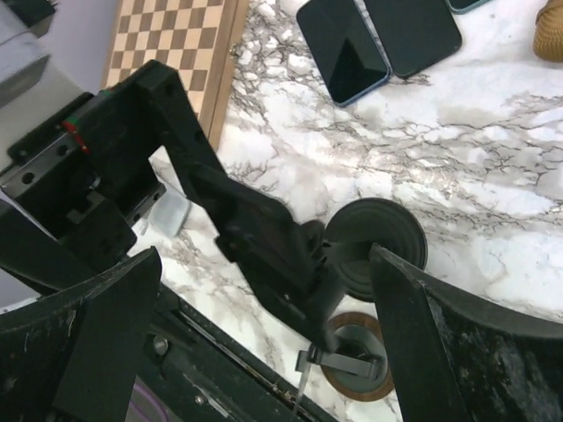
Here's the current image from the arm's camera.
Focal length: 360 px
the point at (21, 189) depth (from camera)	0.164 m
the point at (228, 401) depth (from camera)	0.484 m
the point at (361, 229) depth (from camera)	0.392 m
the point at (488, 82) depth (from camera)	0.350 m
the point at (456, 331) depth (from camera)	0.076 m
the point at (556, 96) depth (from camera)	0.321 m
